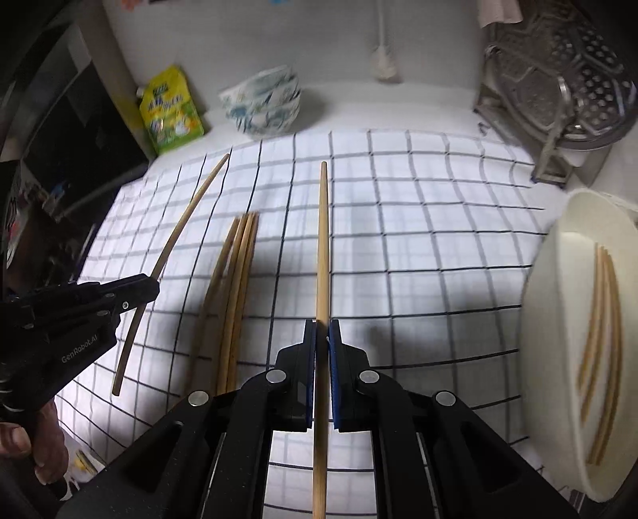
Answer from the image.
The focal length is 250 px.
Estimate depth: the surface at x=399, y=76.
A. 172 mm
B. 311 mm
B

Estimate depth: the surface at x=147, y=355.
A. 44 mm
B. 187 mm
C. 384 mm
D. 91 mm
B

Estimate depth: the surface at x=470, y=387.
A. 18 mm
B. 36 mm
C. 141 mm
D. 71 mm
C

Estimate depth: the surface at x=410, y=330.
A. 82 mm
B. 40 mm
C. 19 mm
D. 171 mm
D

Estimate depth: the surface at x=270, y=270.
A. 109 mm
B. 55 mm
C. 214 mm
C

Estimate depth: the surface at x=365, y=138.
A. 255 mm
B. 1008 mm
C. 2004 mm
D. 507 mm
A

